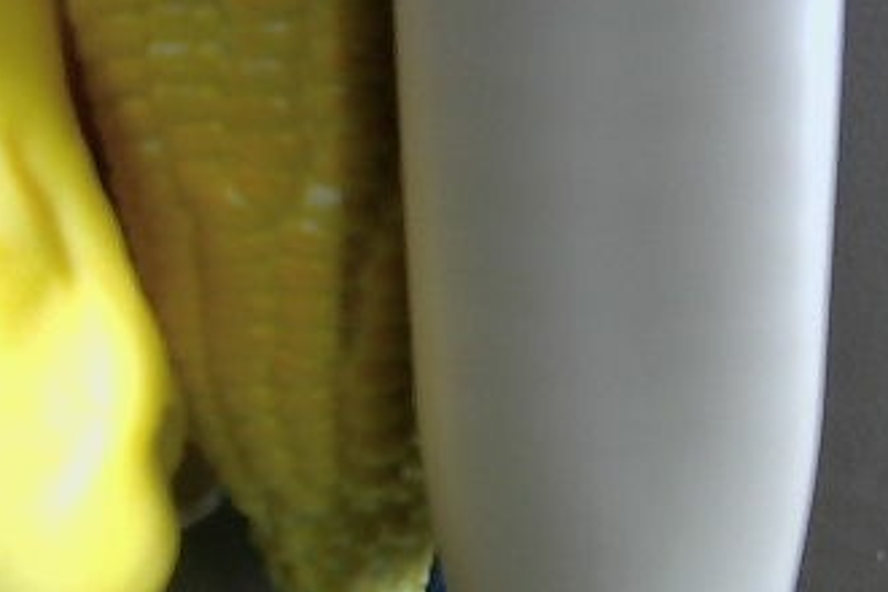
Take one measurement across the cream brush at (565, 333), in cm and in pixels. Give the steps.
Real span ≈ 3.5 cm
Endpoints: (415, 333), (827, 333)
Span in pixels = 827 - 415 = 412 px
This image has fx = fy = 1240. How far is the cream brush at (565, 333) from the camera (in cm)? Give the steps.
Depth = focal length · real span / span in pixels = 1240 · 3.5 / 412 = 10.5 cm
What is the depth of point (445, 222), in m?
0.104
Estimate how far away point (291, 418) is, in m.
0.120
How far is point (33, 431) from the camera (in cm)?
11.5
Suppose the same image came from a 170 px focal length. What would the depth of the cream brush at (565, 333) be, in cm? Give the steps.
Depth = focal length · real span / span in pixels = 170 · 3.5 / 412 = 1.4 cm
